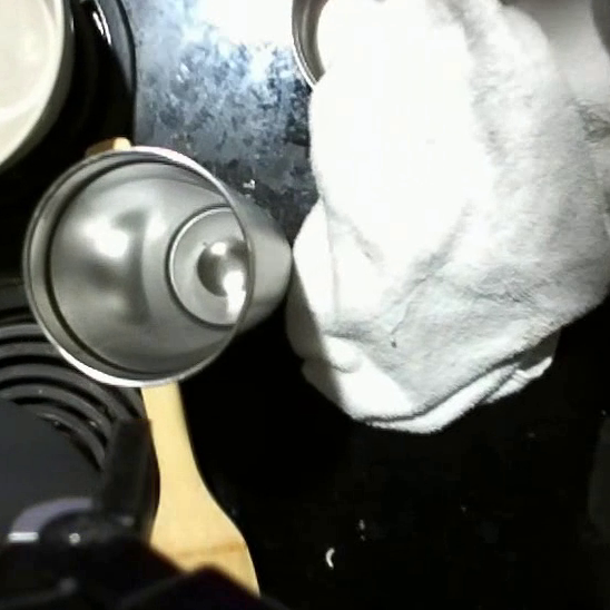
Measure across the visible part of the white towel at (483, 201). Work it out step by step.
Physical size ≈ 16.8 cm
Endpoints: (333, 62), (594, 304)
Apparent size = √((594 − 333)² + (304 − 62)²) = 356 px
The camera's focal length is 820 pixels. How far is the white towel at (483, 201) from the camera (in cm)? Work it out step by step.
Distance = focal length × physical size ÷ apparent size = 820 × 16.8 ÷ 356 = 38.7 cm
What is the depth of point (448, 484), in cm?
44.3
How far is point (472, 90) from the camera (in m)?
0.357
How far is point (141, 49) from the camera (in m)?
0.448
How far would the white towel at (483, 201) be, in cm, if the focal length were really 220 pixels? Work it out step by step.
Distance = focal length × physical size ÷ apparent size = 220 × 16.8 ÷ 356 = 10.4 cm
